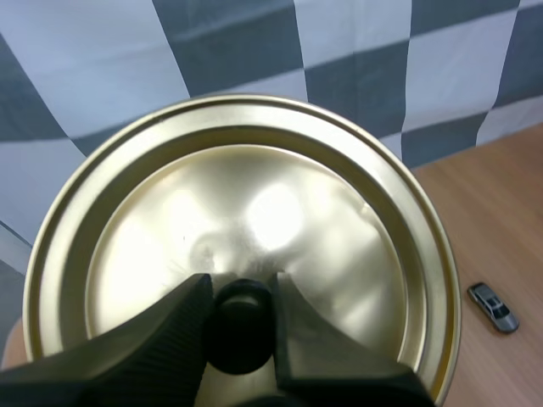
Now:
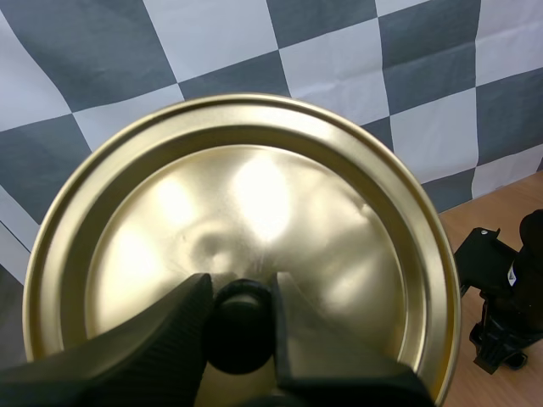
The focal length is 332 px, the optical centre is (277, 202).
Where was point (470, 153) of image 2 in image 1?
[487, 96]
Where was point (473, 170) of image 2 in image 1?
[485, 113]
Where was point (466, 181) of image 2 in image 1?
[474, 124]
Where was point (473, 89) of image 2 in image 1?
[514, 12]
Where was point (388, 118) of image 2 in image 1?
[407, 42]
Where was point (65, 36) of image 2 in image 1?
out of view
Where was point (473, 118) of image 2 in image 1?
[504, 50]
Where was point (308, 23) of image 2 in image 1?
out of view
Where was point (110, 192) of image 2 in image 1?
moved
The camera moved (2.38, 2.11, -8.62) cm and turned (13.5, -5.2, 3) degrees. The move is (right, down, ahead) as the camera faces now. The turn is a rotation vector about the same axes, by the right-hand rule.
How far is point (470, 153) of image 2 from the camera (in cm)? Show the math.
Same point in image 1: (487, 96)
Lens distortion: small
Corrected for the turn = (487, 96) rotated by (-13.5, 5.2, -3) degrees = (516, 162)
Parallax in x = 516 - 470 = 46 px
Pixels from centre = 516 - 277 = 239 px
Depth = (focal length · move right - pixels from centre · move ahead) / parallax = (332 · 2.38 - 239 · (-8.62)) / 46 = (790.16 - (-2060.18)) / 46 = 2850.34 / 46 = 62.0 cm
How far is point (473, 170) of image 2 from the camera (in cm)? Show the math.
Same point in image 1: (485, 113)
Lens distortion: small
Corrected for the turn = (485, 113) rotated by (-13.5, 5.2, -3) degrees = (517, 179)
Parallax in x = 517 - 473 = 44 px
Pixels from centre = 517 - 277 = 240 px
Depth = (focal length · move right - pixels from centre · move ahead) / parallax = (332 · 2.38 - 240 · (-8.62)) / 44 = (790.16 - (-2068.8)) / 44 = 2858.96 / 44 = 65.0 cm
